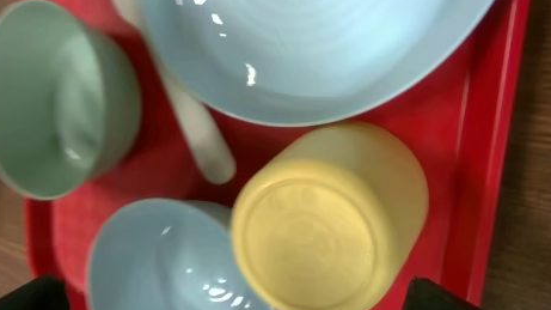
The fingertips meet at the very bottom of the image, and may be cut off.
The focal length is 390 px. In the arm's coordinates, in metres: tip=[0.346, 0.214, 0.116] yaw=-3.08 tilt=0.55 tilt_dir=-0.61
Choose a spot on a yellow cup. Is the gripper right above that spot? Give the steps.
Yellow cup: pixel (330, 208)
Where the gripper would land: (281, 248)
Error right in the image: about 0.015 m
Error up in the image: about 0.016 m
Image right, in the arm's axes = (cos(yaw), sin(yaw)) = (cos(-3.08), sin(-3.08)) = (-0.998, -0.062)
Image up, in the arm's axes = (-sin(yaw), cos(yaw)) = (0.062, -0.998)
Move = error right * image right + error up * image up = 0.015 * (-0.998, -0.062) + 0.016 * (0.062, -0.998) = (-0.014, -0.017) m
New position = tip + move = (0.346, 0.214) + (-0.014, -0.017) = (0.332, 0.197) m
Length of the move = sqrt((-0.014)^2 + (-0.017)^2) = 0.022 m
Lined up (within 0.02 m)? 0.022 >= 0.02, so no
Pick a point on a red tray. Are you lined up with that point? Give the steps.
Red tray: pixel (447, 117)
Where the gripper would land: (281, 248)
Error right in the image: about 0.051 m
Error up in the image: about 0.044 m
Image right, in the arm's axes = (cos(yaw), sin(yaw)) = (cos(-3.08), sin(-3.08)) = (-0.998, -0.062)
Image up, in the arm's axes = (-sin(yaw), cos(yaw)) = (0.062, -0.998)
Move = error right * image right + error up * image up = 0.051 * (-0.998, -0.062) + 0.044 * (0.062, -0.998) = (-0.048, -0.047) m
New position = tip + move = (0.346, 0.214) + (-0.048, -0.047) = (0.298, 0.167) m
Length of the move = sqrt((-0.048)^2 + (-0.047)^2) = 0.067 m
Lined up (within 0.02 m)? 0.067 >= 0.02, so no
